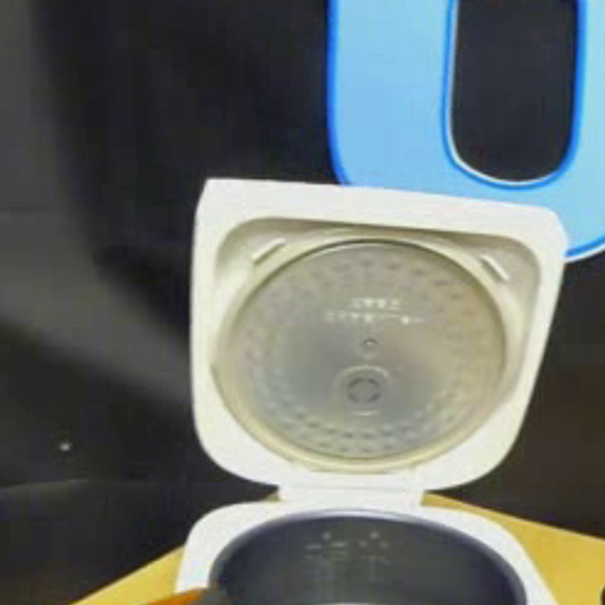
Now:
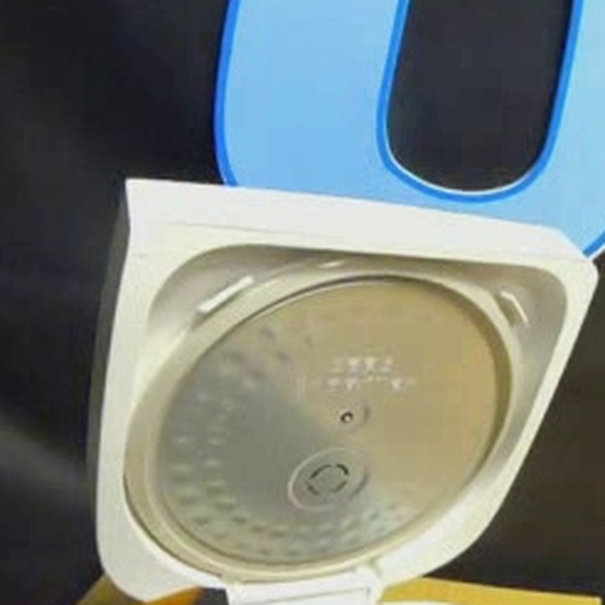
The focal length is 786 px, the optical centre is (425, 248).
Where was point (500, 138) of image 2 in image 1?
[536, 141]
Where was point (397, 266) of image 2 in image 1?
[390, 233]
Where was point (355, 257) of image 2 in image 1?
[356, 226]
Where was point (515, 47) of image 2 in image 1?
[539, 67]
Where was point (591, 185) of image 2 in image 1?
out of view
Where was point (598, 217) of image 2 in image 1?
out of view
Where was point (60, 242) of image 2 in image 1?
hidden
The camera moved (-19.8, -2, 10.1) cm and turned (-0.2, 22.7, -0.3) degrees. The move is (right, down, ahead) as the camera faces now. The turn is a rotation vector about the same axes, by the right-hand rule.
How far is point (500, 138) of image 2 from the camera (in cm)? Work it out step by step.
Match in image 1: (536, 141)
Lens distortion: too large to triangulate
Depth ~ 49.1 cm
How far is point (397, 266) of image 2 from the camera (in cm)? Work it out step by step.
Match in image 1: (390, 233)
Lens distortion: small
Without the rotation = (390, 233) rotated by (0.2, -22.7, 0.3) degrees = (54, 227)
Shift in x = 54 - 397 = -343 px
Pixels from centre = 54 - 425 = -371 px
Depth = (focal length * move right - pixels from centre * move ahead) / shift = (786 * (-19.8) - (-371) * 10.1) / (-343) = (-15562.8 - (-3747.1)) / (-343) = -11815.7 / (-343) = 34.4 cm
